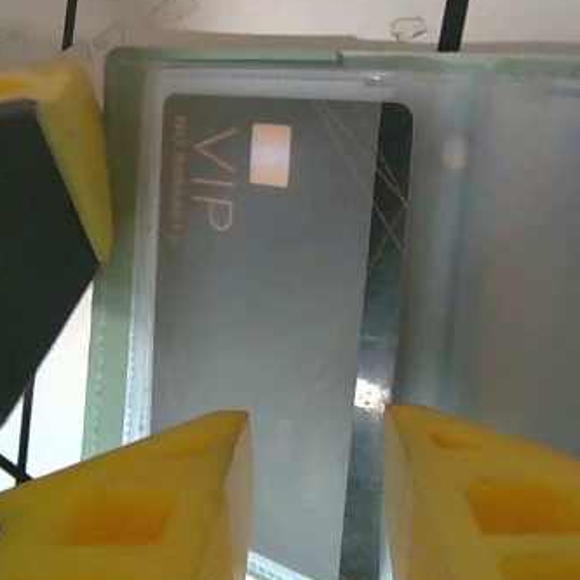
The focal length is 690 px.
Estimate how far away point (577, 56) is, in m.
0.10
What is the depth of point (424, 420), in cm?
8.3
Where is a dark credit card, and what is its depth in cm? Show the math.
Position in the image: (284, 204)
Opposite edges: (260, 555), (289, 100)
Apparent size = sqrt((289 - 260)^2 + (555 - 100)^2) = 456 px
True size ≈ 8.8 cm
Depth = focal length * true size / apparent size = 690 * 8.8 / 456 = 13.3 cm
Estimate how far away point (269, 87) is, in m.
0.13
